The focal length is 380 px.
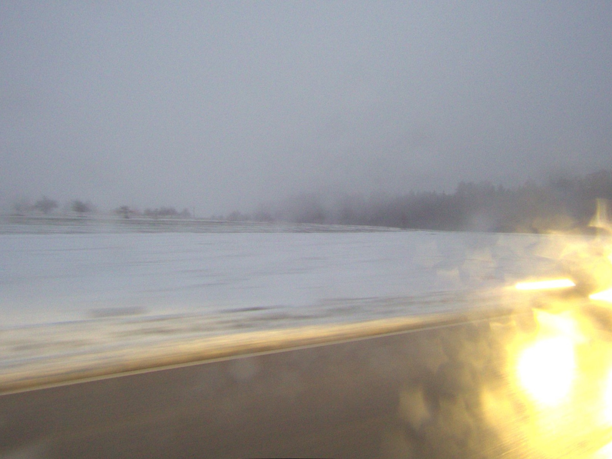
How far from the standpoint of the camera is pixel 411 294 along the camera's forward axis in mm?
10787

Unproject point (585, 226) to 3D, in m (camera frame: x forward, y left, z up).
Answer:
(7.98, -5.75, 0.06)

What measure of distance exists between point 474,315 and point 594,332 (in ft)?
8.08

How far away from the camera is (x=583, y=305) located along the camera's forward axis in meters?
7.95

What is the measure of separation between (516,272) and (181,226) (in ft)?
109

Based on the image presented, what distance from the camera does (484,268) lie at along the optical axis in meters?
15.8

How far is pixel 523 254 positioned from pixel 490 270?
8317 millimetres

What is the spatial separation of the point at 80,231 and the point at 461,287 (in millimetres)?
25231

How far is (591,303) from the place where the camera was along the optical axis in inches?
310

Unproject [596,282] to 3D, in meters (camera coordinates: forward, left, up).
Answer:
(7.83, -5.86, -1.02)

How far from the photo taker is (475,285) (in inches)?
510

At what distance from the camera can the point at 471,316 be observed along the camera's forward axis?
24.7 feet

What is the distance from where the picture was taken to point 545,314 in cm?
749

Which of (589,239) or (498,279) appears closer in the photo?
(589,239)

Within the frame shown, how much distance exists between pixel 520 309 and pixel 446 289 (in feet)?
11.8

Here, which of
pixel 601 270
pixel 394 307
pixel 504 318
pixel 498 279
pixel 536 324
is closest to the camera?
pixel 536 324

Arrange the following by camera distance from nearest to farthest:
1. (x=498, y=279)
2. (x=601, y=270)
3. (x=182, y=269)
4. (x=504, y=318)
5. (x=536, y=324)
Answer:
(x=536, y=324)
(x=504, y=318)
(x=601, y=270)
(x=182, y=269)
(x=498, y=279)

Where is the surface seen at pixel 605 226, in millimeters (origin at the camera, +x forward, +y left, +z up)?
(7800, -6004, 58)

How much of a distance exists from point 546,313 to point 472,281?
19.0 feet

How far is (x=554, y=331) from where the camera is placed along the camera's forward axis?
8146 mm

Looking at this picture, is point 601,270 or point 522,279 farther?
point 522,279

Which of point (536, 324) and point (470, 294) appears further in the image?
point (470, 294)

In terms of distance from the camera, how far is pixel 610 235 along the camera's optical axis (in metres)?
7.82
